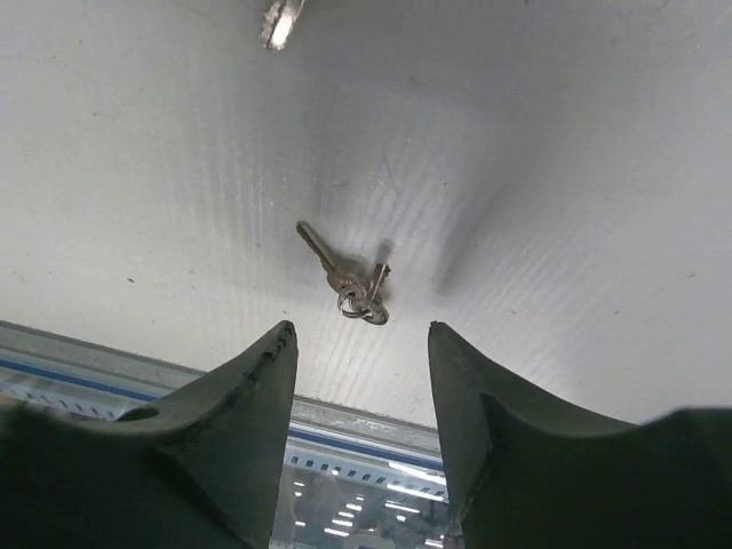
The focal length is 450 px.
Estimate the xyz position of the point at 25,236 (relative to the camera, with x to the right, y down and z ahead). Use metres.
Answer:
(-0.128, -0.015, 0.164)

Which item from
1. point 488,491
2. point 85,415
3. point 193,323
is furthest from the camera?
point 85,415

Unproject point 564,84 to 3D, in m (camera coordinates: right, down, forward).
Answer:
(0.042, -0.042, 0.095)

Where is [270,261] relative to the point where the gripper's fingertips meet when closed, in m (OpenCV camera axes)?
(-0.032, -0.023, 0.004)

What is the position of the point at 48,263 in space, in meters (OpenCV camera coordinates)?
(-0.127, -0.006, 0.176)

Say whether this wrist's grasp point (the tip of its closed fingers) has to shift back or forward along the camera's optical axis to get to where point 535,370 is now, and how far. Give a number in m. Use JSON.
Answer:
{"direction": "forward", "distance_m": 0.030}

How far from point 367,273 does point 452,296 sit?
3.0 cm

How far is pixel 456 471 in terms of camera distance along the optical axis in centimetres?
10.3

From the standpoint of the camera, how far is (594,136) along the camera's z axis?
0.338ft

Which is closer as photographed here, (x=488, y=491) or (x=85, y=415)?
(x=488, y=491)

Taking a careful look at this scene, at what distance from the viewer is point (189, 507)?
63mm

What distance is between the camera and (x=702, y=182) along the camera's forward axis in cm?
10.7

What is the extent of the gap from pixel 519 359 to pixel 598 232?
0.227ft

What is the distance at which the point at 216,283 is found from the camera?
0.168 metres

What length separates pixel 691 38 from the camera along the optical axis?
0.085m

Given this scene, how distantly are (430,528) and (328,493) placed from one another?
0.354 ft

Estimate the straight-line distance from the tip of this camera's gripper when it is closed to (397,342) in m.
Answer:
0.034

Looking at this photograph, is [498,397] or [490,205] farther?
[490,205]

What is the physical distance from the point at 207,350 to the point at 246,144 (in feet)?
0.399

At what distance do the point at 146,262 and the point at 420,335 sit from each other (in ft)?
0.351

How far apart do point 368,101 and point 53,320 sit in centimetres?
19.3

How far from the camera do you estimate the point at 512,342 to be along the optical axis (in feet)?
0.551

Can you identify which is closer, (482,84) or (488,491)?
(488,491)

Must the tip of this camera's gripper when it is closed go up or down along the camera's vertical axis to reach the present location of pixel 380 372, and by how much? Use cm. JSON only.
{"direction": "down", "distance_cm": 2.5}

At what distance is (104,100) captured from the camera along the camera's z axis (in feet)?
0.379

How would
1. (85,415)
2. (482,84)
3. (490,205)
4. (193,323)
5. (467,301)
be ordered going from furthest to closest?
(85,415), (193,323), (467,301), (490,205), (482,84)

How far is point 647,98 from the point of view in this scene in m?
0.095
